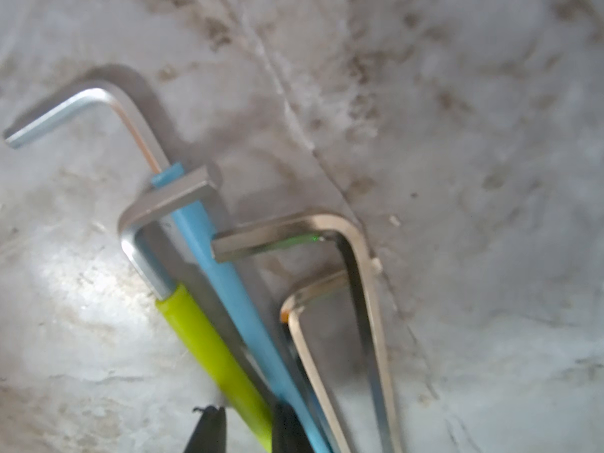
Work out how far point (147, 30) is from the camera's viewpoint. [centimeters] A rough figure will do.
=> 6 cm
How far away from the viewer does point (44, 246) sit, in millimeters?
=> 74 mm
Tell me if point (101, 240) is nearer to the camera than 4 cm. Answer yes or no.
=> no
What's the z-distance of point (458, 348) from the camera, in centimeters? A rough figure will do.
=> 10 cm
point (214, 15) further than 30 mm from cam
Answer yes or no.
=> yes
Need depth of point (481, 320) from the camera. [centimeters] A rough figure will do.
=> 10 cm
